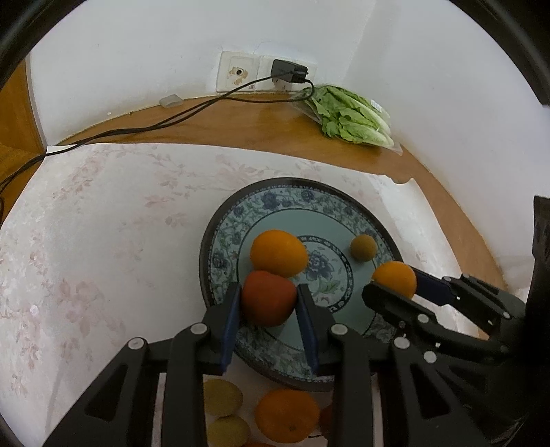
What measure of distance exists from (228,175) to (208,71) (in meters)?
0.257

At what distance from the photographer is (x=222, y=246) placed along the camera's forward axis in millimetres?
144

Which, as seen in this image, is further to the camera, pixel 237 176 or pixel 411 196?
pixel 411 196

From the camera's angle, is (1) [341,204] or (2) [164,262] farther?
(1) [341,204]

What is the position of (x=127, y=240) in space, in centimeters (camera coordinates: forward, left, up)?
(13.8, 10.7, -0.5)

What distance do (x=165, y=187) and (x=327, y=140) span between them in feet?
0.883

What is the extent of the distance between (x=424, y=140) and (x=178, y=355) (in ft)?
2.095

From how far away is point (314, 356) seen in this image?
0.069 m

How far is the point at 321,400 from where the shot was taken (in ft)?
0.341

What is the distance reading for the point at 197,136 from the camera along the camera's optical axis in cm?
24.4

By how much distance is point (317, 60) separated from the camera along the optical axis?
15.07 inches

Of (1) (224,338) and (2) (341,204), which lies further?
(2) (341,204)

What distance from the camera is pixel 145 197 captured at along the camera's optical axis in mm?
164

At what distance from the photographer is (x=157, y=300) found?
0.396 feet

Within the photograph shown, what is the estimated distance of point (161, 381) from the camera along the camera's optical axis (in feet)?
0.300

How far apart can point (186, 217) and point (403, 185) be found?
338mm

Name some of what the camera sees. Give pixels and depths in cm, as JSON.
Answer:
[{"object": "blue floral plate", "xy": [275, 199], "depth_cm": 18.4}, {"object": "small yellow-green fruit", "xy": [363, 248], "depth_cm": 16.4}, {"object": "red apple", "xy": [268, 297], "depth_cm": 10.3}]

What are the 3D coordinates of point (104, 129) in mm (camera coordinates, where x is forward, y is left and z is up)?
(218, 242, 158)
